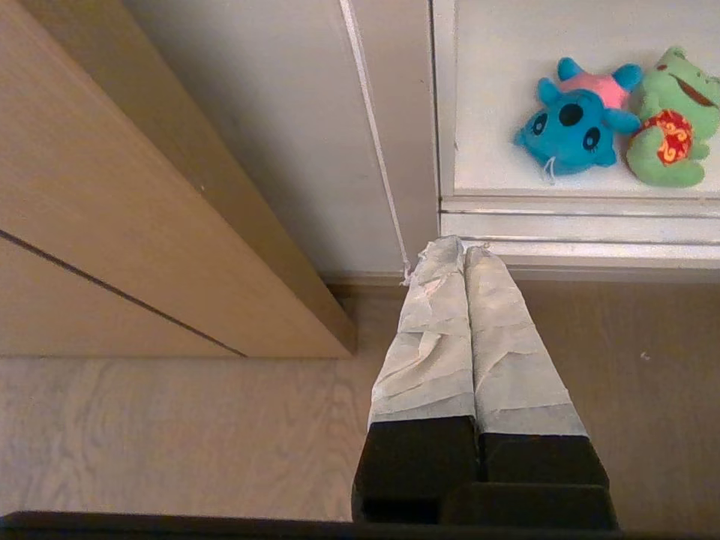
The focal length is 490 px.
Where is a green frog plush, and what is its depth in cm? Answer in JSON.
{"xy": [679, 92], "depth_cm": 67.1}
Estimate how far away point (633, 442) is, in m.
0.68
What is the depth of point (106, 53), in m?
0.20
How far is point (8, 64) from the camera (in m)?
0.18
